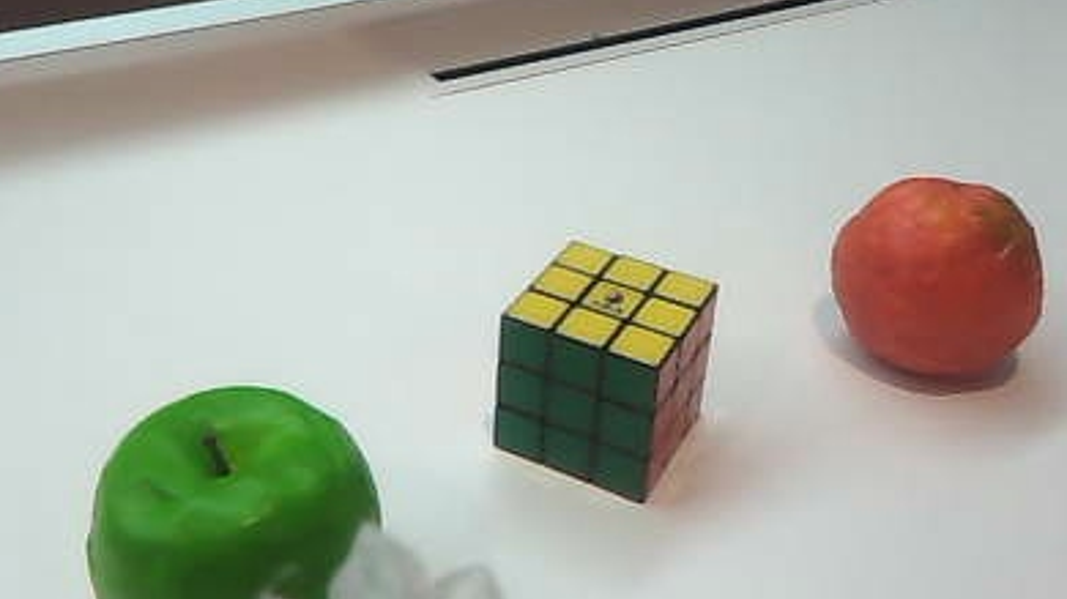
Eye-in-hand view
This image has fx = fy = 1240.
camera frame: the location of the cube @ (606, 340) relative to the apple @ (233, 499), as left/right, up/down, forward/back distances? [cm]
Answer:
10.7 centimetres right, then 3.1 centimetres up, then 8.2 centimetres forward.
In the photo, does the apple lie right or left of the fruit @ (939, 280)?
Answer:
Left.
Does the apple measure less than 3.4 centimetres in width? True or false?
Answer:
False.
In the image, to move the fruit @ (939, 280) to the apple, is the direction down or up?
Answer:
Down.
